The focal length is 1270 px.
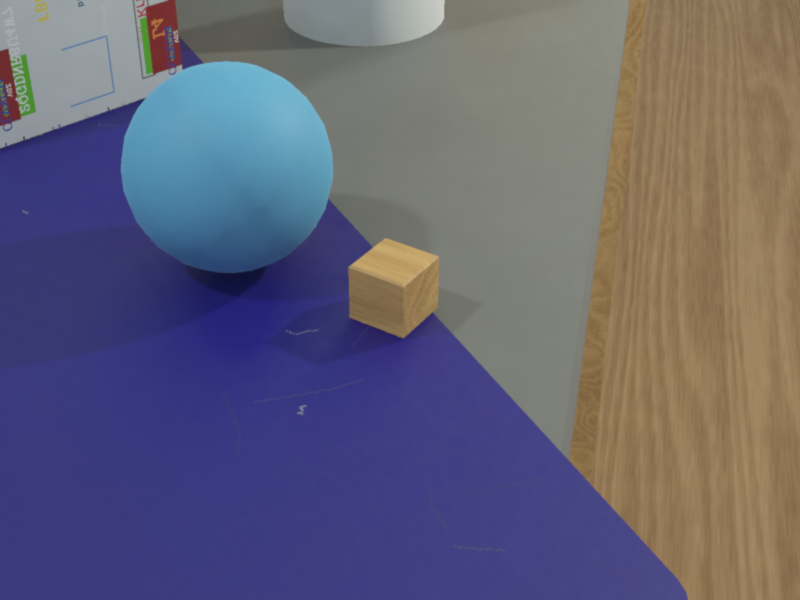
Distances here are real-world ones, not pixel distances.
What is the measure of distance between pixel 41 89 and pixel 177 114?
135 millimetres

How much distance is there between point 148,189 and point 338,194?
9.7 cm

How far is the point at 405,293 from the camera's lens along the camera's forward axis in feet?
1.234

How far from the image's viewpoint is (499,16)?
0.602 metres

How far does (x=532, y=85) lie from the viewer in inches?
21.20

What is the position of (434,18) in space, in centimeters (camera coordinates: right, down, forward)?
(1.6, -13.0, 58.5)

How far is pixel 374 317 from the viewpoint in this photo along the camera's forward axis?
15.24 inches

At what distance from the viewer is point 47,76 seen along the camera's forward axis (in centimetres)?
48.6

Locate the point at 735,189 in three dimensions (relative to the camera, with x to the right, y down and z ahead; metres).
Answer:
(0.498, -0.164, 1.885)

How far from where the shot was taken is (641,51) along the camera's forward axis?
7.562ft

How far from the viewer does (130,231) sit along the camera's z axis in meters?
0.437

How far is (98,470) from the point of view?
336 millimetres

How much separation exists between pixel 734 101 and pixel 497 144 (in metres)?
1.743

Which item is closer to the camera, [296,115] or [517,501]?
[517,501]

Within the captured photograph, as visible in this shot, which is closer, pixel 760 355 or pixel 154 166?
pixel 154 166

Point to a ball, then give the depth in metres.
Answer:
(227, 167), 0.372 metres

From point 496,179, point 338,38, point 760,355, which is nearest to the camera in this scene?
point 496,179

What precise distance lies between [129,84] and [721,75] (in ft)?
6.096
